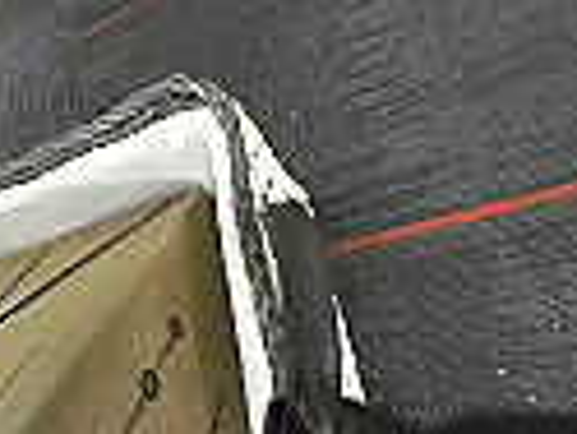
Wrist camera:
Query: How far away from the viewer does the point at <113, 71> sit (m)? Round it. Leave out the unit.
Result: 0.45
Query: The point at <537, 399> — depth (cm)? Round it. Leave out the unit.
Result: 30
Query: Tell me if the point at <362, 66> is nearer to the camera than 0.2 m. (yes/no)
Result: No.
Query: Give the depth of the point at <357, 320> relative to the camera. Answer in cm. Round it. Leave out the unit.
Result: 34
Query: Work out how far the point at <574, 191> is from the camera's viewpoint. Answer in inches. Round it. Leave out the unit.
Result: 12
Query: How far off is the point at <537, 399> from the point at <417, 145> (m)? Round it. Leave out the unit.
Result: 0.21
